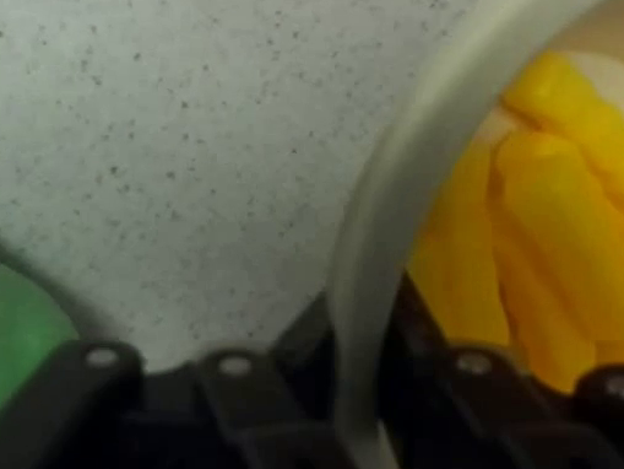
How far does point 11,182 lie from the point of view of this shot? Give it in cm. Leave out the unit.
25.6

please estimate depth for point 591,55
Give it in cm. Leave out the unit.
18.5

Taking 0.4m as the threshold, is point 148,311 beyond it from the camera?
No.

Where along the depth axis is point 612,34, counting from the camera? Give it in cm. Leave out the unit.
18.3

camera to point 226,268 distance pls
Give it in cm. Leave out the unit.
29.0

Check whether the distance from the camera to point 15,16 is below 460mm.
Yes.

